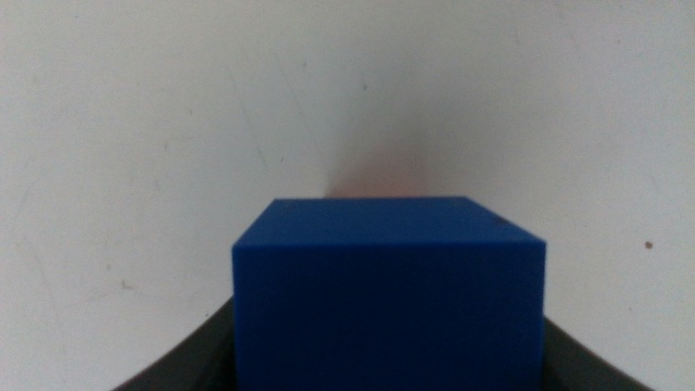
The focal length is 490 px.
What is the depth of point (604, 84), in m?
0.231
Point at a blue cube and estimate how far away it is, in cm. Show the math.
Pixel: (389, 284)
Opposite edges: (234, 294), (542, 294)
Size in the image = 542 - 234 = 308 px
Physical size ≈ 6.2 cm
Depth = focal length · physical size / size in the image = 490 · 6.2 / 308 = 9.9 cm
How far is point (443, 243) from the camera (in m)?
0.104
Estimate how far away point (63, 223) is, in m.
0.223
